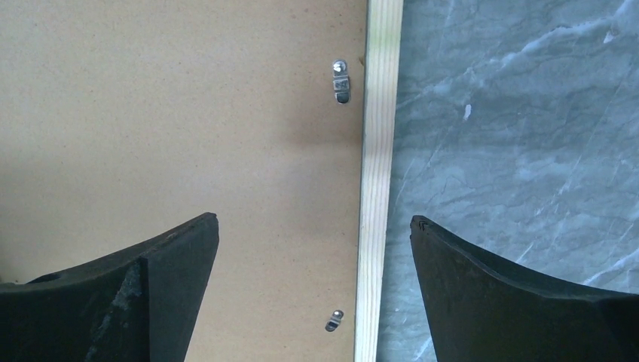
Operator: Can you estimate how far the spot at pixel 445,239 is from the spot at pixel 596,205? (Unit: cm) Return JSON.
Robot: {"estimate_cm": 15.0}
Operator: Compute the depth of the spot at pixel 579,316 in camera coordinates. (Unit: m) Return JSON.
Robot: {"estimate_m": 0.050}
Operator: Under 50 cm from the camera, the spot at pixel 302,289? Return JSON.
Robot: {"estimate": true}
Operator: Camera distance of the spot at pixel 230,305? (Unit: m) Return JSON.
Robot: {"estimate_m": 0.266}
